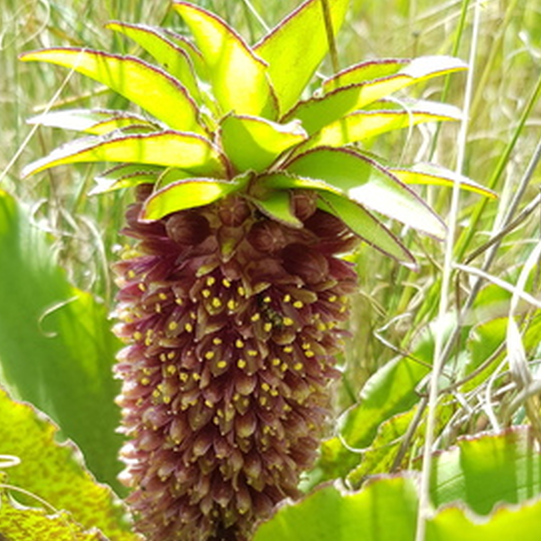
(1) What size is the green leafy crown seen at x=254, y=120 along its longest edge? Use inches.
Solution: 4.3
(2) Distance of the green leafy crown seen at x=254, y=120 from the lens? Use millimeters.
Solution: 316
